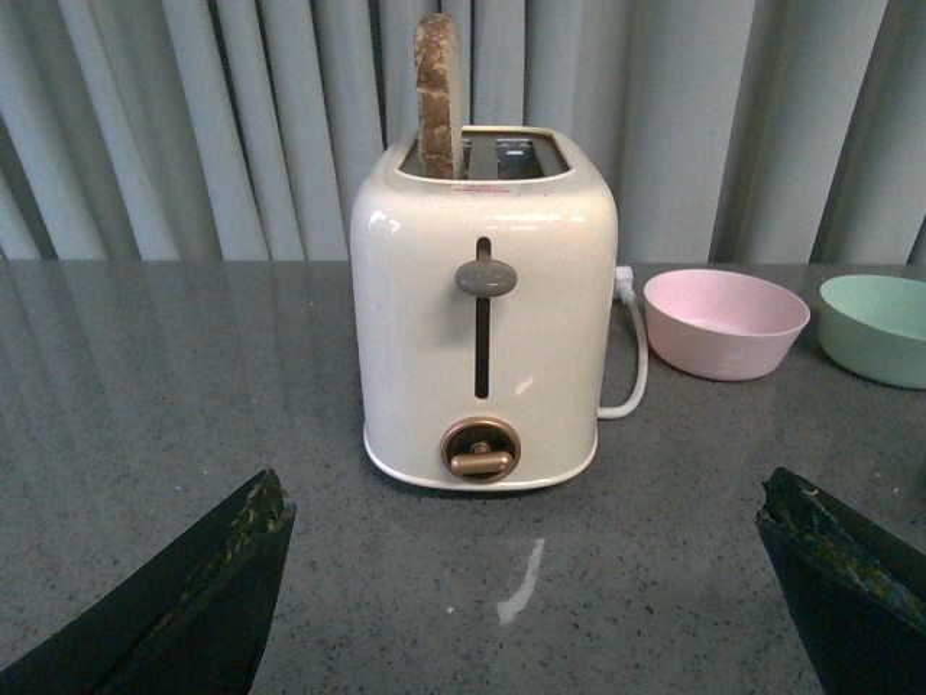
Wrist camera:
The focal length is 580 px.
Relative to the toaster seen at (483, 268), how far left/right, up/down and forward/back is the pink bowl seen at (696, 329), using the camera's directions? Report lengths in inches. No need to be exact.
6 inches to the right, 1 inch down and 7 inches forward
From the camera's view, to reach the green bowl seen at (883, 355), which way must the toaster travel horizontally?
right
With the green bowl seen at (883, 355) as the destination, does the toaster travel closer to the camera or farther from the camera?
farther
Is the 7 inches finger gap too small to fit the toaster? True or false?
false
